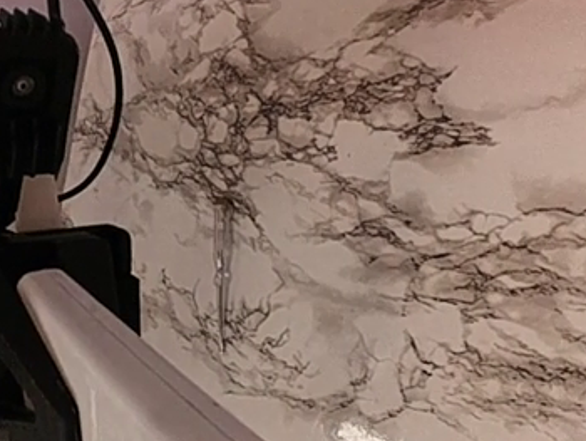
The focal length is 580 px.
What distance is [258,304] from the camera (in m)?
0.458

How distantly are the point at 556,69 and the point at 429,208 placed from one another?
0.392ft

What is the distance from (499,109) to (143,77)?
1.313 feet

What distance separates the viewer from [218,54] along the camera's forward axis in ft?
1.700

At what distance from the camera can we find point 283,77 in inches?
18.10

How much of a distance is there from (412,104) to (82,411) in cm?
31.2

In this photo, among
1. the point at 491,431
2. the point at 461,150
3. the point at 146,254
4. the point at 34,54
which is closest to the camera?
the point at 34,54

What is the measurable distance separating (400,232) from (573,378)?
0.145m

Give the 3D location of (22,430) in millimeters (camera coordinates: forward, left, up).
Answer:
(142, 76, -58)

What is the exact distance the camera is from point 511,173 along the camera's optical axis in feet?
1.078

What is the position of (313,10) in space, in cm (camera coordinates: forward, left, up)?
(44.3, -1.9, 16.7)

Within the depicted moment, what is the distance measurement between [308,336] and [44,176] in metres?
0.268

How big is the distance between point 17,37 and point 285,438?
36.1cm

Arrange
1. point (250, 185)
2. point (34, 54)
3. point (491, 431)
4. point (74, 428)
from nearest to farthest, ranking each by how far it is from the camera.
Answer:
1. point (74, 428)
2. point (34, 54)
3. point (491, 431)
4. point (250, 185)

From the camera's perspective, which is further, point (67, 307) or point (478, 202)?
point (478, 202)

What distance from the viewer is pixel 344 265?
406mm

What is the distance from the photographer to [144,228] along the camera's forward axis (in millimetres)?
575

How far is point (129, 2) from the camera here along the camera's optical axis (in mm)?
636

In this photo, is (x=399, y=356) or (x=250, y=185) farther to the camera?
(x=250, y=185)

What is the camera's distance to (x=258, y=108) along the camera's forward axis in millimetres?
477

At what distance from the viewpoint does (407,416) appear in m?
0.359

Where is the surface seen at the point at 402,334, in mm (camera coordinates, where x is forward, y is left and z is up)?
(369, -72, -73)

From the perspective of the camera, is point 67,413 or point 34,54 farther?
point 34,54
